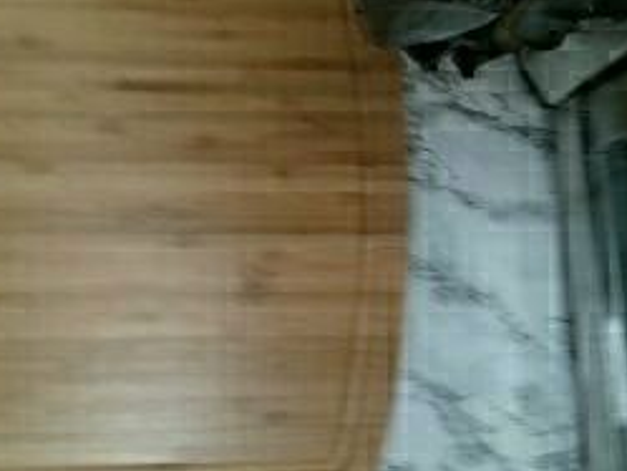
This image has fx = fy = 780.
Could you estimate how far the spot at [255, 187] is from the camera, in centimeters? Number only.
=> 39.6
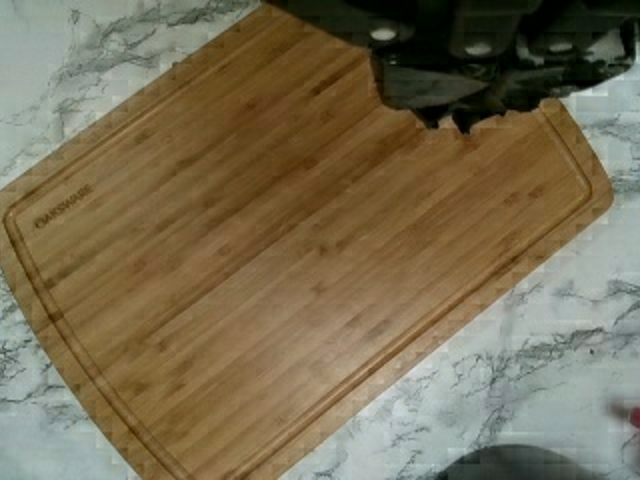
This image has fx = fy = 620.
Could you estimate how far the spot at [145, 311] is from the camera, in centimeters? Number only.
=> 46.3
